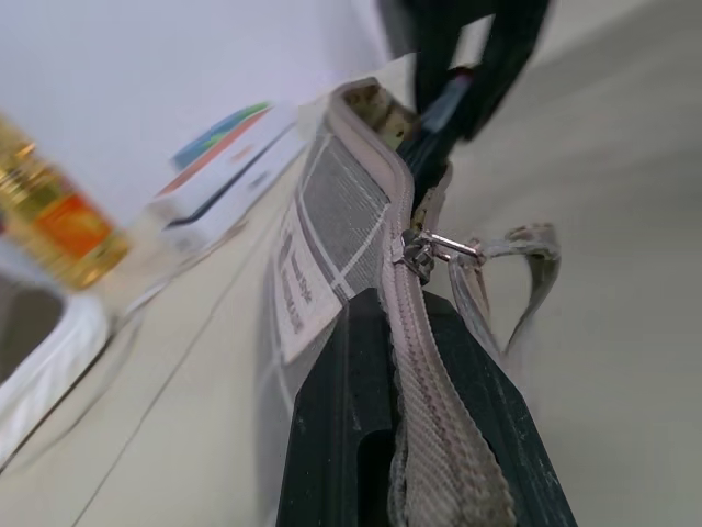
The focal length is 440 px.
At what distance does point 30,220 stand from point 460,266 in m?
0.547

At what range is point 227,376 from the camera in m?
0.243

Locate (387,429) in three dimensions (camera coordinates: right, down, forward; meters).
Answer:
(0.005, 0.023, 0.059)

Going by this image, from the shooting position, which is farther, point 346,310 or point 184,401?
point 184,401

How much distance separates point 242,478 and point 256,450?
0.039ft

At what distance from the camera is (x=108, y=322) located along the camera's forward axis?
368mm

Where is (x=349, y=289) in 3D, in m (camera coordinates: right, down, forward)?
(0.000, 0.007, 0.123)

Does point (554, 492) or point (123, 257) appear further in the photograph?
point (123, 257)

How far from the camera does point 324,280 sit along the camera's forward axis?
141 mm

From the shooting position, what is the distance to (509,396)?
0.208 ft

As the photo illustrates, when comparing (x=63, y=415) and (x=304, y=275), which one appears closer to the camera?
(x=304, y=275)

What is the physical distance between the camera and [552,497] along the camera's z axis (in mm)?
54

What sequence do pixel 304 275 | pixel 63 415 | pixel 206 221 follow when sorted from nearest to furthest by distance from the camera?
pixel 304 275 < pixel 63 415 < pixel 206 221

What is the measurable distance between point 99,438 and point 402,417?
0.274 meters

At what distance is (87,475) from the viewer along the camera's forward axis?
24.2cm

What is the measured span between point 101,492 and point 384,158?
230mm

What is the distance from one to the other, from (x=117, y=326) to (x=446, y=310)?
38.0 cm

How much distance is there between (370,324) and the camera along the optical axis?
2.87 inches

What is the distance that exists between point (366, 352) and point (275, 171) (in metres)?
0.417

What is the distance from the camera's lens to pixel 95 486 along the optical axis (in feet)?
0.757

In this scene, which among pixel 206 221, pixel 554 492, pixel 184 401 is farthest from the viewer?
pixel 206 221

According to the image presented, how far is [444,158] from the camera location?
0.146 metres

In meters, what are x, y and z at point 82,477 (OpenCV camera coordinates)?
(-0.150, 0.121, 0.243)
